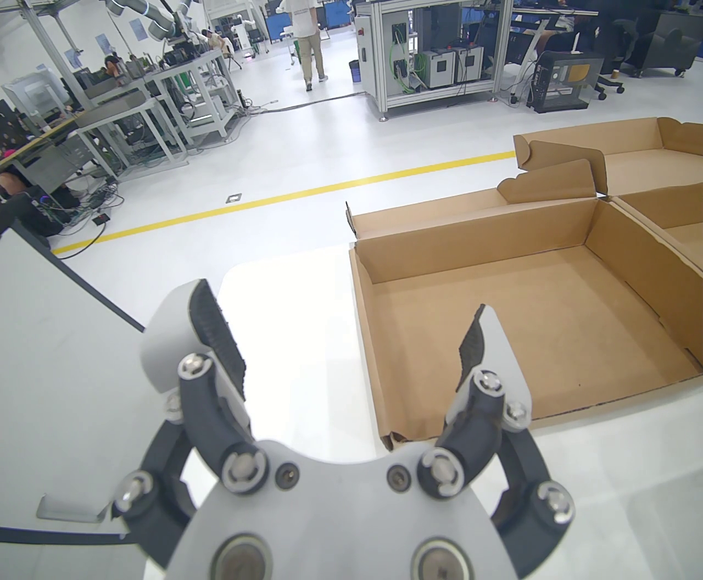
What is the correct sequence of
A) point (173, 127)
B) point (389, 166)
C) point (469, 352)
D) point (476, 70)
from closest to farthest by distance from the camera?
point (469, 352), point (389, 166), point (476, 70), point (173, 127)

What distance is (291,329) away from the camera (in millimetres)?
338

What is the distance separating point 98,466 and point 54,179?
3124 millimetres

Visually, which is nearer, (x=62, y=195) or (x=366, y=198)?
(x=366, y=198)

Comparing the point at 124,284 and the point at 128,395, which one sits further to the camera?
the point at 124,284

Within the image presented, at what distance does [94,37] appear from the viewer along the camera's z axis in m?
3.570

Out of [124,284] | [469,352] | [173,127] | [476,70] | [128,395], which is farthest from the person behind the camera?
[173,127]

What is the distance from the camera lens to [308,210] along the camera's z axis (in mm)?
1688

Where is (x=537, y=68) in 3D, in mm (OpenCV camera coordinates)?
(1688, -1879, 2016)

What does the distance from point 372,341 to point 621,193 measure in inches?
15.26

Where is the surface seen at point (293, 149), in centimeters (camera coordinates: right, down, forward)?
(-40.3, -130.2, 235.6)

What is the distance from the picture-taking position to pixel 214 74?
9.165 feet

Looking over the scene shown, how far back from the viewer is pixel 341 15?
4.985 meters

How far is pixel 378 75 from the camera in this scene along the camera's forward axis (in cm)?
220.8

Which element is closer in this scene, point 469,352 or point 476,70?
point 469,352

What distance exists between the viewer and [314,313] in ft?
1.143

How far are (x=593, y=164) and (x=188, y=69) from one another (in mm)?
3299

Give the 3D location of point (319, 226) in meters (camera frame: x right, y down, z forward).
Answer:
(-0.103, -0.390, 1.557)

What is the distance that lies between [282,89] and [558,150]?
14.767 feet

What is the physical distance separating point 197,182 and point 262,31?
514.7 cm

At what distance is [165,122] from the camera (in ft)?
8.176

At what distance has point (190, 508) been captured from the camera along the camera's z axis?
0.219 ft

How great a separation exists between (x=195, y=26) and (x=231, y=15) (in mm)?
3260
